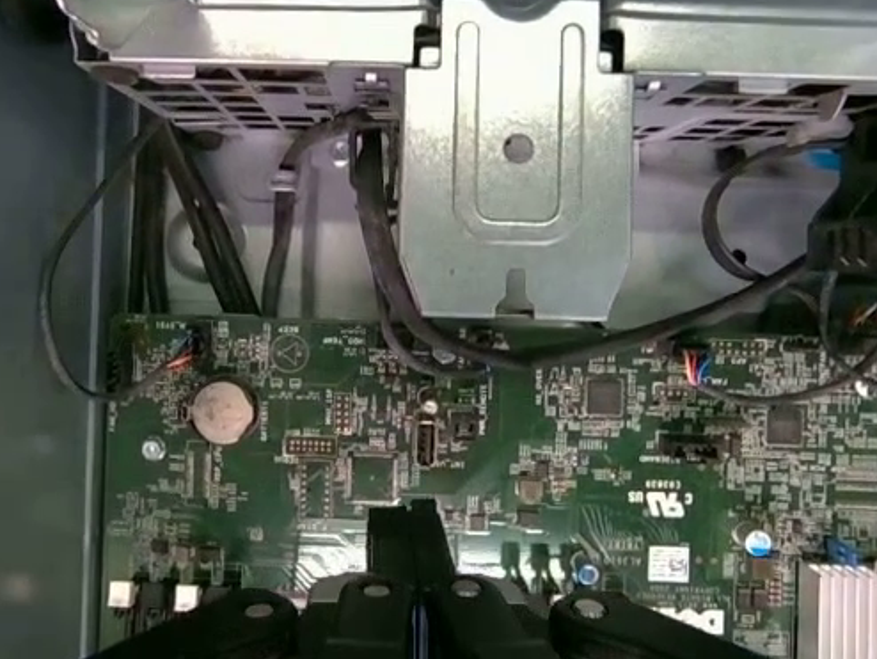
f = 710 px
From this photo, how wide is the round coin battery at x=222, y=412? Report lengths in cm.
2.0 cm
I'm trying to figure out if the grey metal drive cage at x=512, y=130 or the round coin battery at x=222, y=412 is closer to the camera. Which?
the grey metal drive cage
